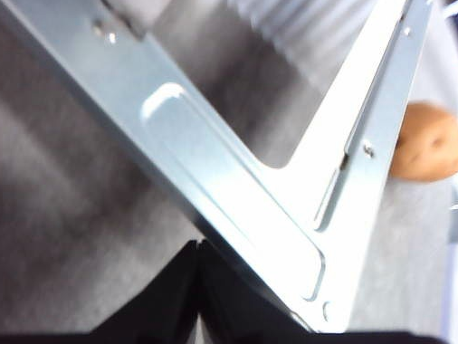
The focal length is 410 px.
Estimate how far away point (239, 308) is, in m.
0.087
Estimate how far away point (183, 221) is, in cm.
17.5
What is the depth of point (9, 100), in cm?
13.4
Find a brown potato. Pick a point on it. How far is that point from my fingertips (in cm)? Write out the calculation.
Where the fingertips would meet: pixel (201, 269), depth ≈ 12.3 cm
Brown potato: pixel (431, 148), depth ≈ 29.6 cm
Ahead = object depth - fingertip depth = 29.6 - 12.3 = 17.3 cm
Right of the fingertips ≈ 16.6 cm
Down from the fingertips ≈ -4.6 cm
Total distance = sqrt(ahead^2 + right^2 + down^2) = sqrt(17.3^2 + 16.6^2 + (-4.6)^2) = 24.4 cm
